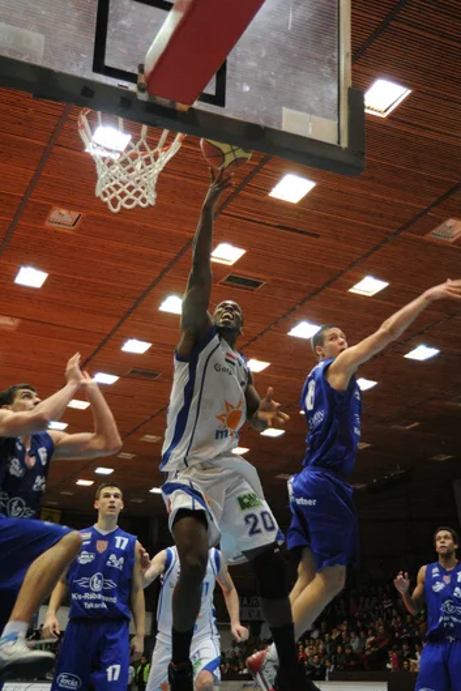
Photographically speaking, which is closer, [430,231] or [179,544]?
[179,544]

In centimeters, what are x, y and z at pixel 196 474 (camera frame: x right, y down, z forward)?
(-18, 67, 443)

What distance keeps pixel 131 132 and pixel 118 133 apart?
0.15 metres

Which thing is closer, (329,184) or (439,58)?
(439,58)

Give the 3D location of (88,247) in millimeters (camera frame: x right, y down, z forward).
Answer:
(-1854, -1276, 11069)

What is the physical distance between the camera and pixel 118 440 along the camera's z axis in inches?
229

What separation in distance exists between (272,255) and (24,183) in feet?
11.0

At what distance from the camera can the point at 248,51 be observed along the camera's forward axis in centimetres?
502

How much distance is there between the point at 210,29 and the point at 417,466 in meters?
18.9

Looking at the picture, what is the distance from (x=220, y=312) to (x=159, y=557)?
4.18 metres

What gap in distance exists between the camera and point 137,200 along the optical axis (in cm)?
666

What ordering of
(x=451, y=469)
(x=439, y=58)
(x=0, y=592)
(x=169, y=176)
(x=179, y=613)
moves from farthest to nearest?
(x=451, y=469) > (x=169, y=176) > (x=439, y=58) > (x=0, y=592) > (x=179, y=613)

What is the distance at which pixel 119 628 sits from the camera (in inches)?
287

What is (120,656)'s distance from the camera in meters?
7.10

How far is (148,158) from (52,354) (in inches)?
278

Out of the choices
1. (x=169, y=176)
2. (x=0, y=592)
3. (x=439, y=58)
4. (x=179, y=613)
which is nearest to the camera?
(x=179, y=613)

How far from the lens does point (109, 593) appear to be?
7.45 m

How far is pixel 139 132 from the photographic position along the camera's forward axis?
8.24 m

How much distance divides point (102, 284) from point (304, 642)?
634 inches

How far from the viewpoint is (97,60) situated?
4738 millimetres

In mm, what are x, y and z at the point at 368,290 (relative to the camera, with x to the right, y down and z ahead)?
(1974, -782, 12159)

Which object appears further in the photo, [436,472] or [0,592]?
[436,472]

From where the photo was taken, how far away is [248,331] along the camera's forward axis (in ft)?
44.7
